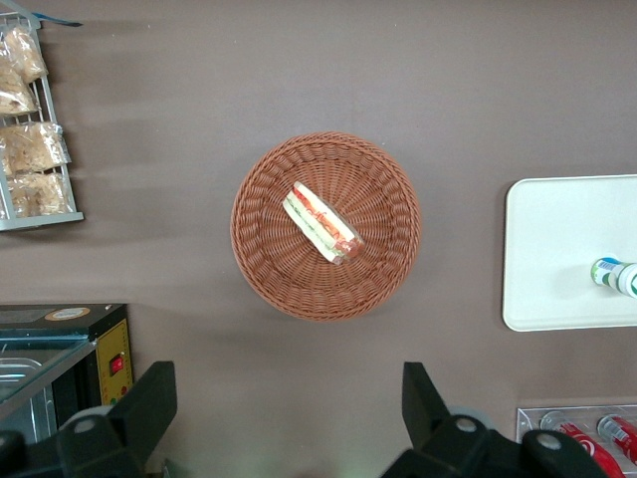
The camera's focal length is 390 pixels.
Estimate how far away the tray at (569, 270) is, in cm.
67.2
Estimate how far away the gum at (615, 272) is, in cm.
64.6
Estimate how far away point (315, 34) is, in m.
0.588
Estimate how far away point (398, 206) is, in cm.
58.7
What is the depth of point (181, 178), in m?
0.616
